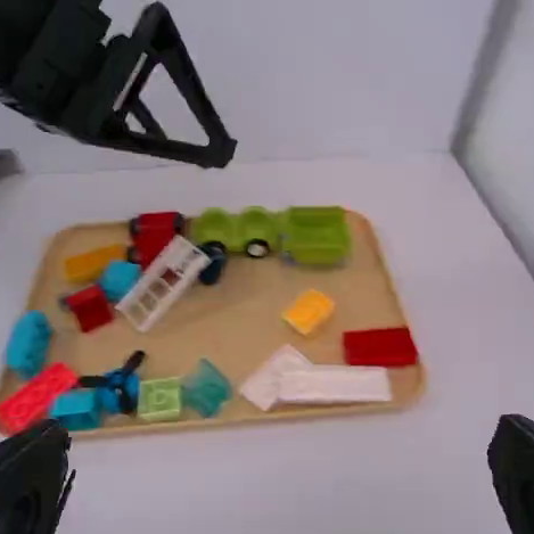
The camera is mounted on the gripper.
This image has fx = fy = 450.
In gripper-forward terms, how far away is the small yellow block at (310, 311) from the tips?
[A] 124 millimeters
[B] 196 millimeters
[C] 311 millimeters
C
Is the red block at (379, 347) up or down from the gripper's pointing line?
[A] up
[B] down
B
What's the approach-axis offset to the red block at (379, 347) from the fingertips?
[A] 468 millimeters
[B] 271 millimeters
B
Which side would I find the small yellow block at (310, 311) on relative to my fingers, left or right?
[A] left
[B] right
B
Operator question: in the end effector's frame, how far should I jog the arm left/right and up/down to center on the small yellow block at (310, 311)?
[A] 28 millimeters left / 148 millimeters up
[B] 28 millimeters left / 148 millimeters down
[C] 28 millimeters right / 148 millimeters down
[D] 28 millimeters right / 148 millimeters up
C
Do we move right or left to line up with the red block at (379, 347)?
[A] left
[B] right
B
